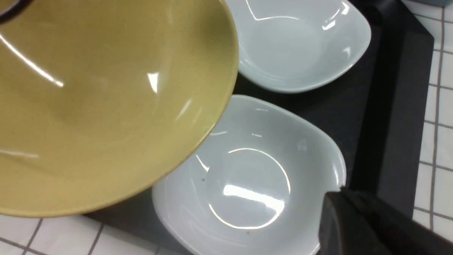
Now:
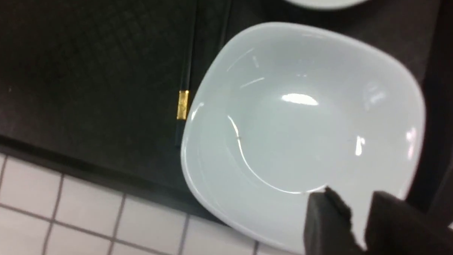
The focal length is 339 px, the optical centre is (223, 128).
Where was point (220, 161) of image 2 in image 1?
[190, 198]
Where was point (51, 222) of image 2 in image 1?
[23, 249]
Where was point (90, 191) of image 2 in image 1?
[66, 222]
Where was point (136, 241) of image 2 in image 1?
out of view
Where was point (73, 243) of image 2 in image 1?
out of view
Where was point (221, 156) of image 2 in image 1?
[191, 195]
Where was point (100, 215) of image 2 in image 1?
[72, 245]
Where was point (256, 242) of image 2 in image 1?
out of view
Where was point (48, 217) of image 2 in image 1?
[20, 244]
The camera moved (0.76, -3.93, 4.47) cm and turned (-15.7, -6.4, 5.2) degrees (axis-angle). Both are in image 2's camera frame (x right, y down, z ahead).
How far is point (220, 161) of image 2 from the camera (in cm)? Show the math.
In image 1: (190, 198)
Lens distortion: small
Corrected for the turn = (190, 198) rotated by (15.7, 6.4, -5.2) degrees = (231, 105)
Shift in y = 105 − 161 = -56 px
Pixels from centre = 105 − 128 = -23 px
Depth = (focal length × move down − pixels from centre × move ahead) / shift = (339 × (-3.93) − (-23) × 4.47) / (-56) = (-1332.27 − (-102.81)) / (-56) = -1229.46 / (-56) = 22.0 cm
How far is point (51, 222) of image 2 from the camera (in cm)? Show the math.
In image 1: (23, 249)
Lens distortion: small
Corrected for the turn = (23, 249) rotated by (15.7, 6.4, -5.2) degrees = (87, 162)
Shift in y = 162 − 222 = -60 px
Pixels from centre = 162 − 128 = 34 px
Depth = (focal length × move down − pixels from centre × move ahead) / shift = (339 × (-3.93) − 34 × 4.47) / (-60) = (-1332.27 − 151.98) / (-60) = -1484.25 / (-60) = 24.7 cm
